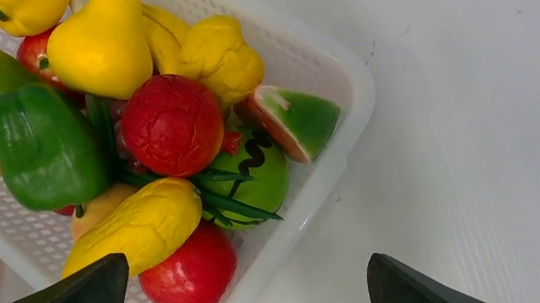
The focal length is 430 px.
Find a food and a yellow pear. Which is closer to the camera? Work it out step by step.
Food: pixel (173, 123), depth ≈ 25.8 cm
Yellow pear: pixel (105, 41), depth ≈ 29.8 cm
Depths: 25.8 < 29.8
Answer: food
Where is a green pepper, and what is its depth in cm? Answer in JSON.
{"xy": [45, 146], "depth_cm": 28.7}
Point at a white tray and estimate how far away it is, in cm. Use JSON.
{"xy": [333, 64], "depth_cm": 27.7}
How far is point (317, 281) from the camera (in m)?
0.374
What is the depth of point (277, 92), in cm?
24.0
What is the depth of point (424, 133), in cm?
35.6
